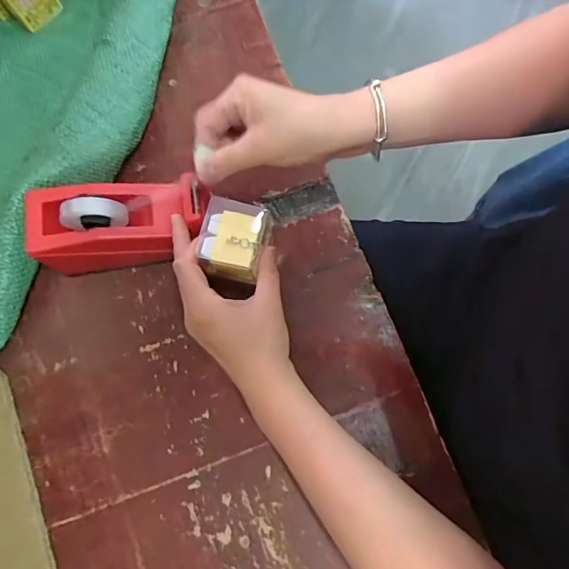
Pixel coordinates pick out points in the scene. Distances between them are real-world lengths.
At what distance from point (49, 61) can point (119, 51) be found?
0.113 meters

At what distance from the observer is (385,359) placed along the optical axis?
1.284ft

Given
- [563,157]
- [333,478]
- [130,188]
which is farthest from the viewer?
[563,157]

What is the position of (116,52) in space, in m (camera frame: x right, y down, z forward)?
(-0.159, -0.220, 0.412)

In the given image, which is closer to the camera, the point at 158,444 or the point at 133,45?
the point at 158,444

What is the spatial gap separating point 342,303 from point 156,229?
0.582ft

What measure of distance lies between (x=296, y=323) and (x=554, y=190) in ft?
1.229

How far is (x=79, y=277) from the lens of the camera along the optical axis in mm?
405

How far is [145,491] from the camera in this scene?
0.367 metres

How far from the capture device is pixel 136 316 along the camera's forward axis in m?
0.403

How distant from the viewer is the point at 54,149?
375 mm

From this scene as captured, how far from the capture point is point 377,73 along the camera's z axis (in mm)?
1354

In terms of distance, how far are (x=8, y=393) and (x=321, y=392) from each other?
275 mm

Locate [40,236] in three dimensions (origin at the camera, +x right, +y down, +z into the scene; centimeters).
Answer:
(-19.7, -3.9, 35.0)

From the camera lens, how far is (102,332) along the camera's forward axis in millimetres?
400

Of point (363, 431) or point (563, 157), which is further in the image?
point (563, 157)

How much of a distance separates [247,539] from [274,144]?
31.5 cm

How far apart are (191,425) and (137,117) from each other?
11.37 inches

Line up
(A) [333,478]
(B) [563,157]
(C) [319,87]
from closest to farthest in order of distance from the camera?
(A) [333,478] → (B) [563,157] → (C) [319,87]

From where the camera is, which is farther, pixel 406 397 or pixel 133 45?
pixel 133 45

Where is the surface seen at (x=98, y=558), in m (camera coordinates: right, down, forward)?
(-0.152, 0.223, 0.354)

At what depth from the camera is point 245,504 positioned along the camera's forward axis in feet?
1.201

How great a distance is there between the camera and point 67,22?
18.83 inches
